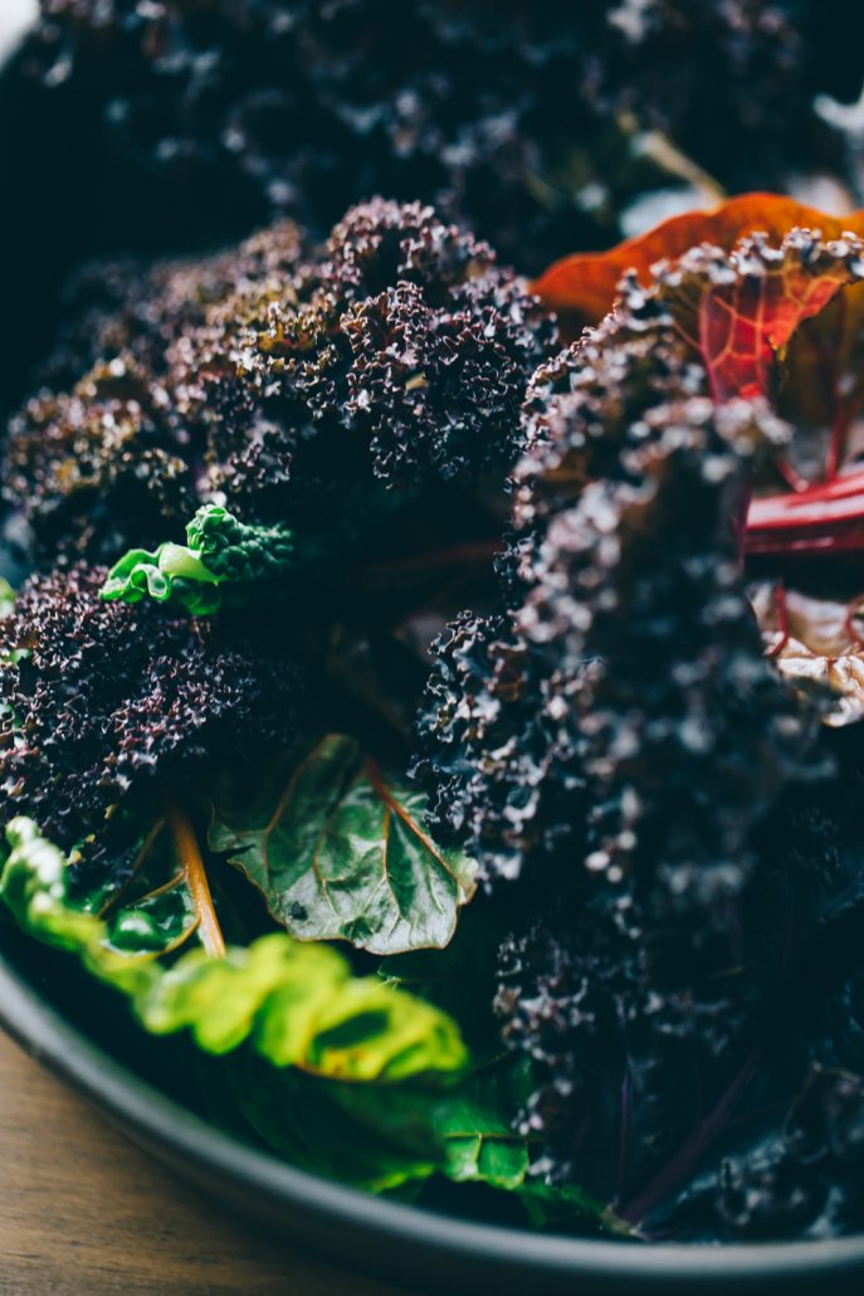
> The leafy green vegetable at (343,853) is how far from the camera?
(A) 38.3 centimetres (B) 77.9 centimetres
(A) 38.3 centimetres
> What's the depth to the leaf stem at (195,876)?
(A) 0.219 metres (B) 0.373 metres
(B) 0.373 metres
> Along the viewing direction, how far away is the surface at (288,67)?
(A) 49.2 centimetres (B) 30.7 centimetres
(A) 49.2 centimetres
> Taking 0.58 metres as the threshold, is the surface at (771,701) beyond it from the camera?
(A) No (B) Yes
(A) No
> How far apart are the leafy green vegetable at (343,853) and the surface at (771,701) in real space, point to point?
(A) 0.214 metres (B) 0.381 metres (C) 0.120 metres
(C) 0.120 metres
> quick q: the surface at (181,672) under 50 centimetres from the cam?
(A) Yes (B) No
(A) Yes
